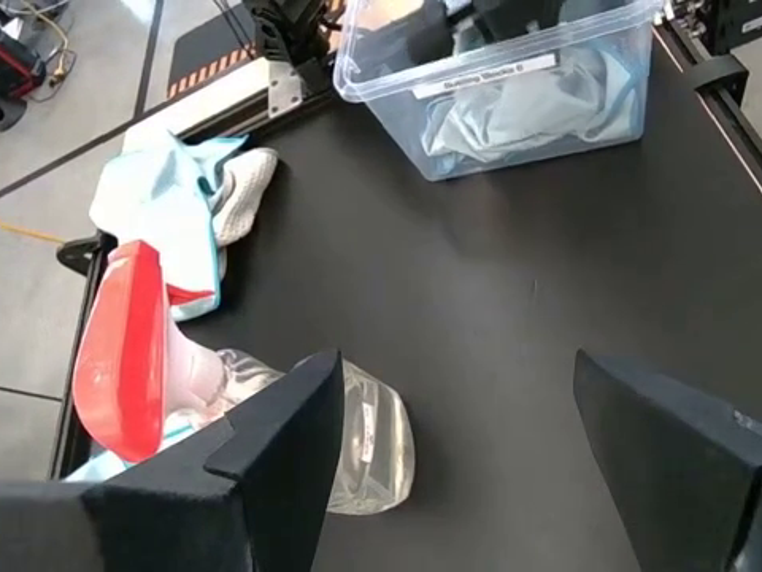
(1) Advance the TCP 50 centimetres along its approach direction: would it remain short of the white label near (543,62)? Format: JSON
Solution: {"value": false}
(2) What translation, sideways and vertical only, points the jaws at the white label near (543,62)? Give it in centimetres. Format: JSON Positive means right and down.
Solution: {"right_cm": 8.4, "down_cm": -8.4}
